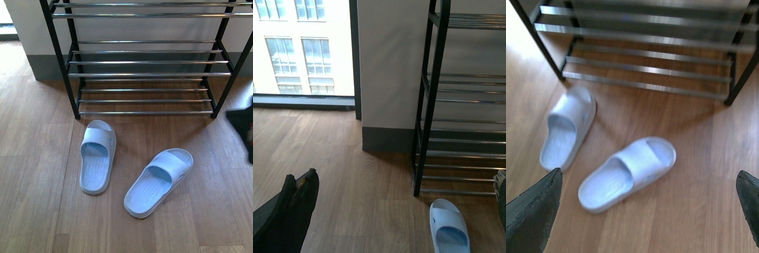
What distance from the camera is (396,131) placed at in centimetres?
84.5

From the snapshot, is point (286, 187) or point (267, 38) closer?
point (286, 187)

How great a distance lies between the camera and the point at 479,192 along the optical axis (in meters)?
0.691

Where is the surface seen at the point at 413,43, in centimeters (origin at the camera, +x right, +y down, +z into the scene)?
(9.8, -23.7, 61.9)

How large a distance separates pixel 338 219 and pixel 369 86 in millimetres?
434

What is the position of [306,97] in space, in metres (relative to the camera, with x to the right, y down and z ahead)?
(-0.447, -0.177, 1.346)

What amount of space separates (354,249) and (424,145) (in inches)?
13.24

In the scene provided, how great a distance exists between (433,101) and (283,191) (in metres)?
0.461

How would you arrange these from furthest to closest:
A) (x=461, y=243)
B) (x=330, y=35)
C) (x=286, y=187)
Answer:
(x=330, y=35) > (x=461, y=243) > (x=286, y=187)

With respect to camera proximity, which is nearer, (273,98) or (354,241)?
(354,241)

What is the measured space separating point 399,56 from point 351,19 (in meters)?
0.383

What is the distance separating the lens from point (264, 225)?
64mm

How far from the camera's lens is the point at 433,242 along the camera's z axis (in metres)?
0.571

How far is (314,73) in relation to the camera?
4.268ft

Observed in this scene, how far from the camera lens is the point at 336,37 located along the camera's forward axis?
1184mm

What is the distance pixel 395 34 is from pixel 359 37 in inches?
4.09

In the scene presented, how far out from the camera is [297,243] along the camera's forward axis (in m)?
0.080

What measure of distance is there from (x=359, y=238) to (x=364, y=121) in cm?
41.1

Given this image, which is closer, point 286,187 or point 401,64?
point 286,187

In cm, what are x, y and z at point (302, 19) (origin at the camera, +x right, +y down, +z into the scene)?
(-39.8, -55.7, 114.1)

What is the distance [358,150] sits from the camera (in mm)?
899

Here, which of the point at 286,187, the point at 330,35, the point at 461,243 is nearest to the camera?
the point at 286,187

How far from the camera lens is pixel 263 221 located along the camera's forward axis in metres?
0.066
